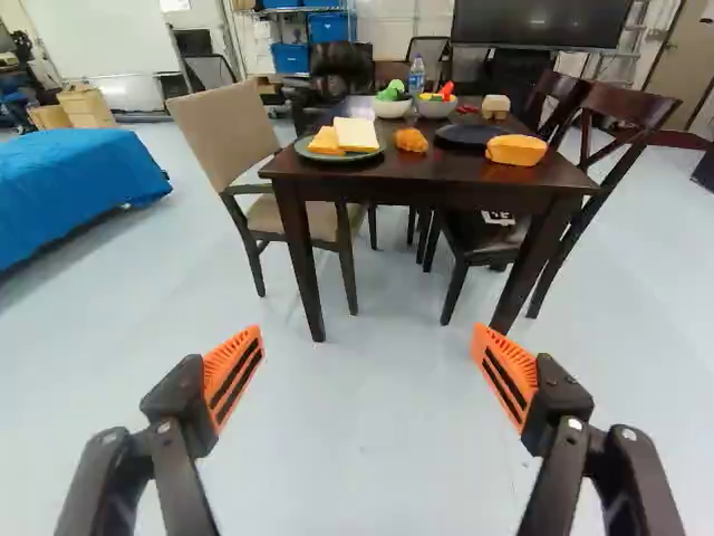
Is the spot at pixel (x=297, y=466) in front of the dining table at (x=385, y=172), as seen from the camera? Nope.
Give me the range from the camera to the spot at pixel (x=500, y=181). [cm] 59.9
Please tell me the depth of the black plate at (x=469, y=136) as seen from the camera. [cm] 85.3
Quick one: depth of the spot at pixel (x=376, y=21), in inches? 129.5
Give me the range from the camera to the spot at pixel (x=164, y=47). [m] 3.708
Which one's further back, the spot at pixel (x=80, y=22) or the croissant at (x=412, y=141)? spot at pixel (x=80, y=22)
